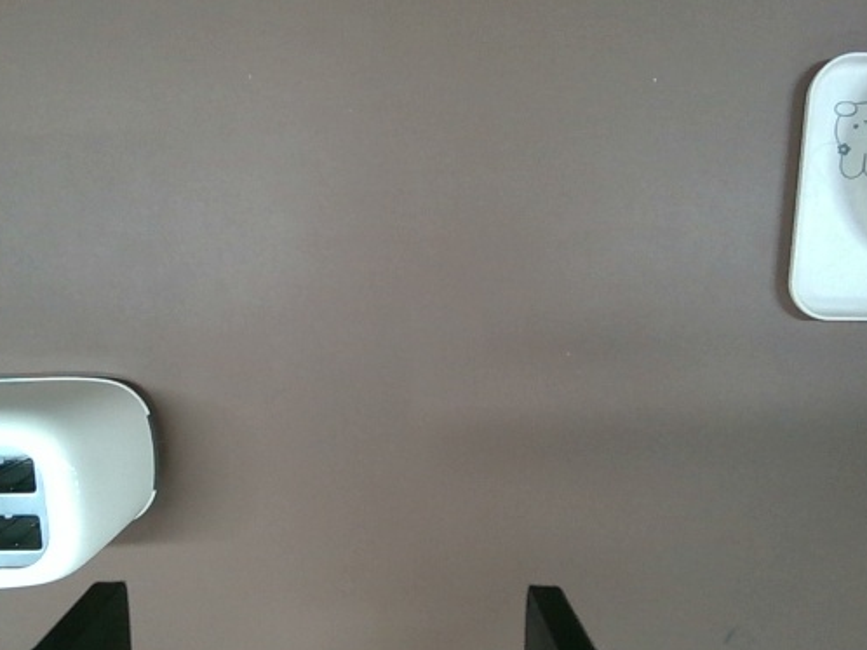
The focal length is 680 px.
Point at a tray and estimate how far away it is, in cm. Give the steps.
Location: (853, 265)
Edge pixels: (855, 54), (855, 319)
Apparent size = 319 - 54 = 265 px
Physical size ≈ 22.3 cm
Depth = focal length · physical size / apparent size = 680 · 22.3 / 265 = 57.2 cm
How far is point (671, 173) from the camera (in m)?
0.581
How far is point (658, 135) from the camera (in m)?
0.577
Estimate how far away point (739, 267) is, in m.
0.590
